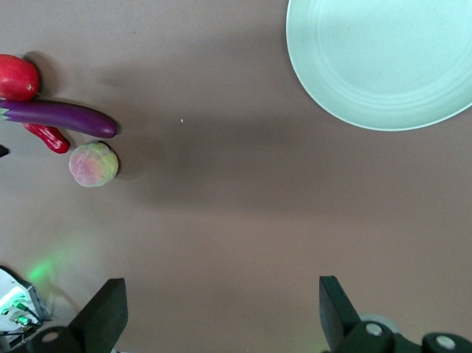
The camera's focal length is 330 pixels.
Which way should the end effector shift to line up with the green plate at column 403, row 40, left or right?
Answer: right
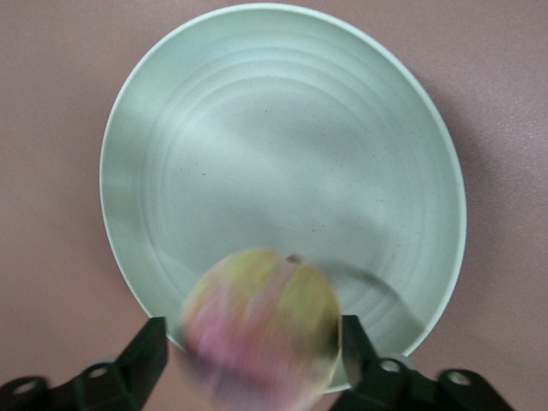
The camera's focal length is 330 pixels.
Which way should the end effector shift to line up with the plate at column 282, row 162, left or right?
Answer: right
